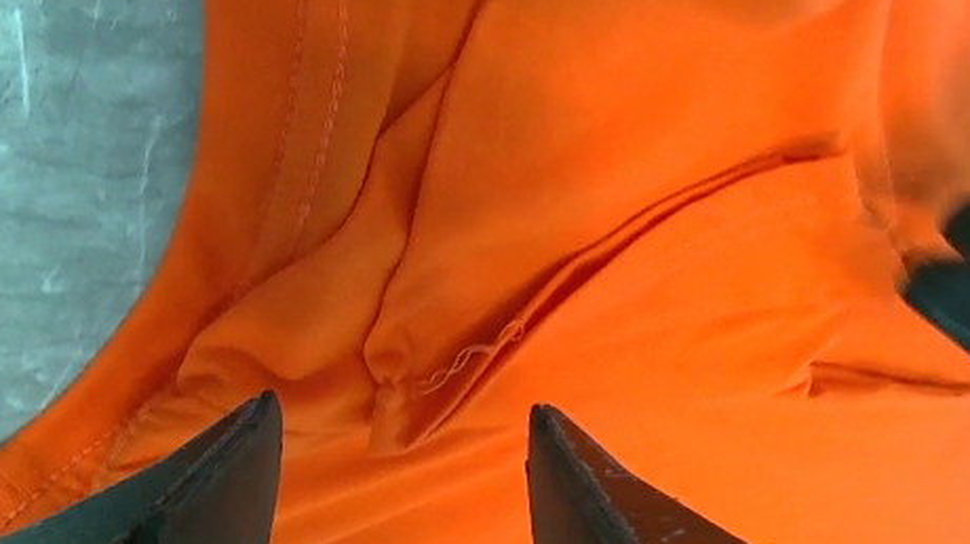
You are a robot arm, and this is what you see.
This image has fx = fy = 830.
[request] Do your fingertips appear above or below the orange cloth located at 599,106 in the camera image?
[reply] In the camera image, the fingertips are below the orange cloth located at 599,106.
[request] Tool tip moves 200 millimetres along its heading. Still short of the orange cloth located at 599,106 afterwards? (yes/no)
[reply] no
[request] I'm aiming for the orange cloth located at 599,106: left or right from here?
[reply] I'd say right.
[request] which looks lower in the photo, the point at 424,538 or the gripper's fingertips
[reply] The point at 424,538 is lower in the photo.
